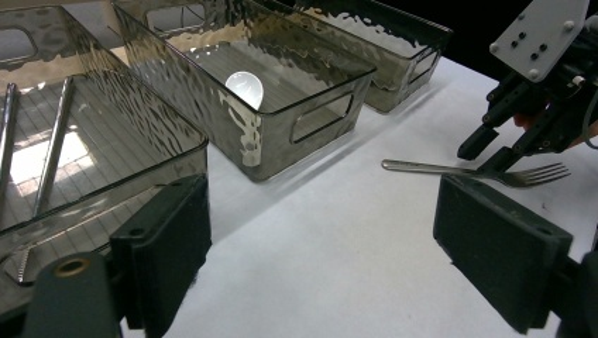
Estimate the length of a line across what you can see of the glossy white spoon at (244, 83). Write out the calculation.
Actual size ≈ 4.5 cm
Endpoints: (232, 74), (262, 98)
Apparent size = √((262 - 232)² + (98 - 74)²) = 38 px
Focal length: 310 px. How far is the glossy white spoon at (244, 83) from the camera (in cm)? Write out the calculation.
Distance = focal length · actual size / apparent size = 310 · 4.5 / 38 = 36.7 cm
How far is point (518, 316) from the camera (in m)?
0.067
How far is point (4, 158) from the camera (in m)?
0.252
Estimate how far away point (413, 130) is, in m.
0.373
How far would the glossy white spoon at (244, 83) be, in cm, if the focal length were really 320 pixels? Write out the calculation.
Distance = focal length · actual size / apparent size = 320 · 4.5 / 38 = 37.9 cm
